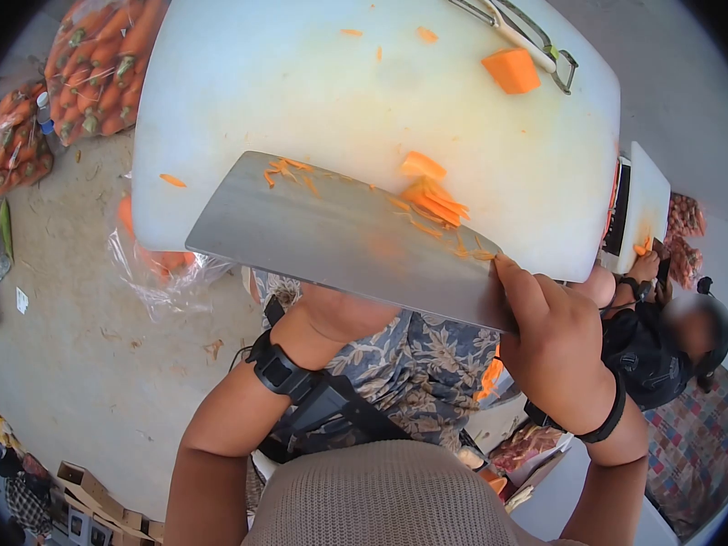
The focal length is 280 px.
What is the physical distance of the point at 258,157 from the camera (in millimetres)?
148

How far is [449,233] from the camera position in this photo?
184 millimetres

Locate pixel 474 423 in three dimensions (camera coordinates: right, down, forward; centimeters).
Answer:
(54.9, 73.6, 116.3)

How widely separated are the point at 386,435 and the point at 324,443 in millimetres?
74

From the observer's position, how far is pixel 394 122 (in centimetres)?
18.9

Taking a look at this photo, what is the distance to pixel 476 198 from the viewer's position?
0.755ft

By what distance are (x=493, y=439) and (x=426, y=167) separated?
5.330 feet

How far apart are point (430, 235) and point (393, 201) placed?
0.03m

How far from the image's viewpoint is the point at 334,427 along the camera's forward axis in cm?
29.1

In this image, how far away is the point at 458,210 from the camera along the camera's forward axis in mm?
196

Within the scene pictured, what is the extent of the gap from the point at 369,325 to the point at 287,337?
87 mm

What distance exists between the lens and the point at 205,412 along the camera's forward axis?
0.719ft

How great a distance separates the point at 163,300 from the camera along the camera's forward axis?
37.1cm

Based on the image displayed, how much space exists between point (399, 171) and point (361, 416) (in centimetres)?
26.0

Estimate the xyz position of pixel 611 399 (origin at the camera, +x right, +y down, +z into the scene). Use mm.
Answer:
(203, 99, 142)

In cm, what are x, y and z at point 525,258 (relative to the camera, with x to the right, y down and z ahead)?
(18.1, -1.8, 27.7)

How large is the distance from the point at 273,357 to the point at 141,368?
2.340ft

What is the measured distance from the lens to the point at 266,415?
23.3 centimetres
